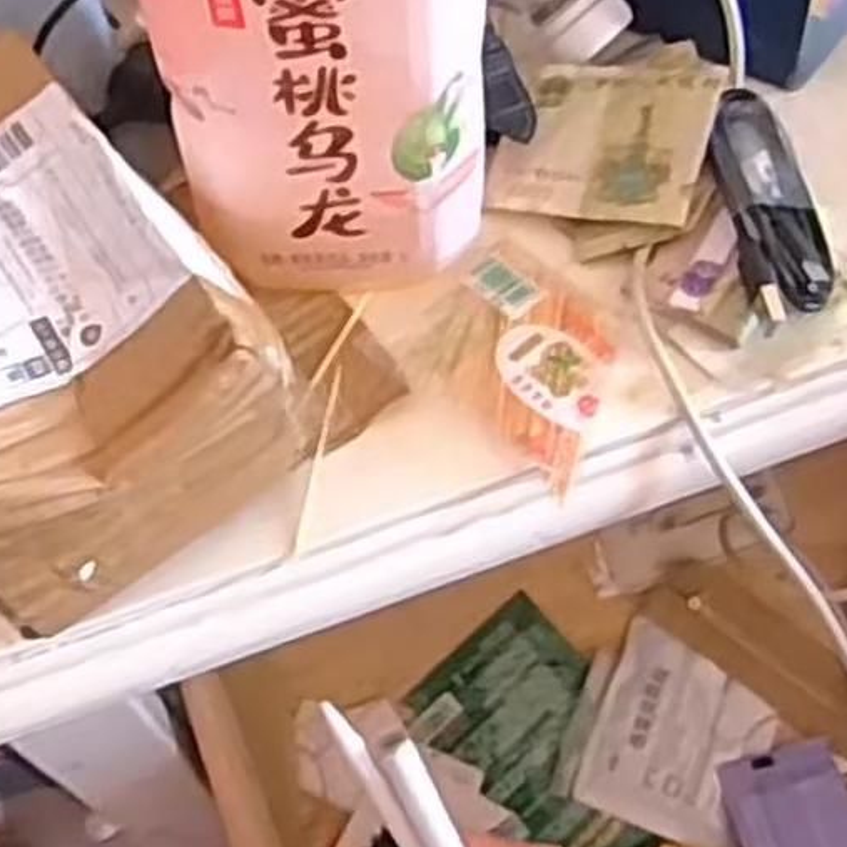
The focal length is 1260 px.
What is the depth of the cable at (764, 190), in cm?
39.7
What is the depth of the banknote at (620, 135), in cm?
42.0
